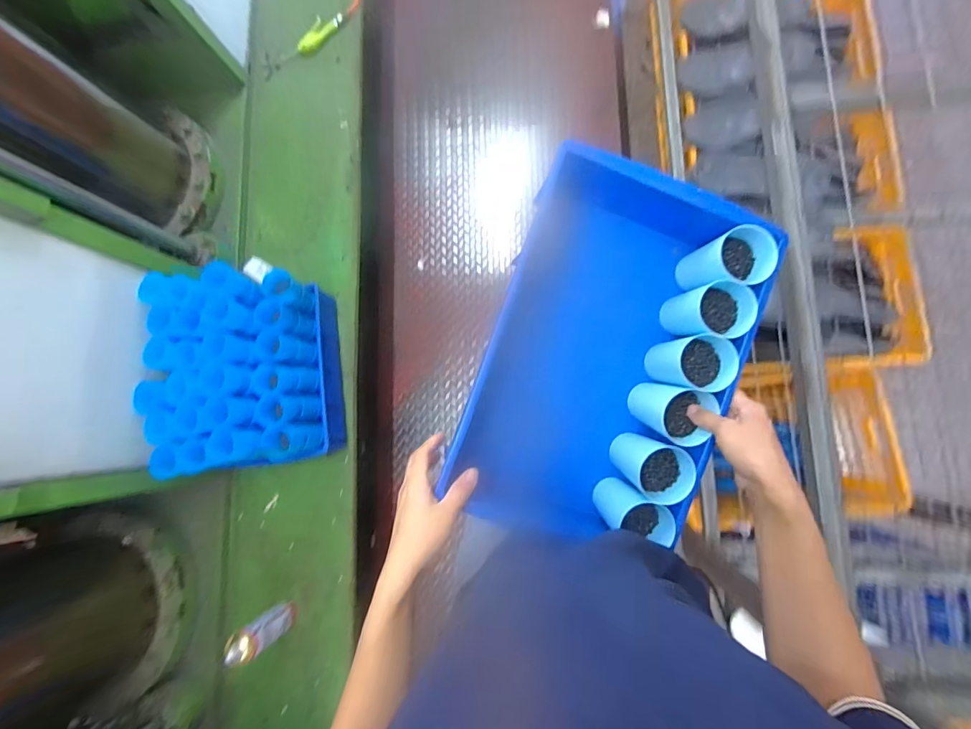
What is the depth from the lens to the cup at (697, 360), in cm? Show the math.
Opposite edges: (645, 355), (738, 370)
True size across the line of sight ≈ 11.4 cm
Size in pixels = √((738 − 645)² + (370 − 355)²) = 94 px
Focal length ≈ 410 px
Depth = focal length × true size / size in pixels = 410 × 11.4 / 94 = 49.7 cm
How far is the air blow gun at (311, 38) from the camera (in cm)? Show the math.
Opposite edges: (285, 58), (342, 13)
True size across the line of sight ≈ 20.6 cm
Size in pixels = √((342 − 285)² + (58 − 13)²) = 73 px
Depth = focal length × true size / size in pixels = 410 × 20.6 / 73 = 115.7 cm
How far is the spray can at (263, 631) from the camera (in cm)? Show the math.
Opposite edges: (223, 662), (295, 609)
True size across the line of sight ≈ 19.3 cm
Size in pixels = √((295 − 223)² + (662 − 609)²) = 89 px
Depth = focal length × true size / size in pixels = 410 × 19.3 / 89 = 88.9 cm
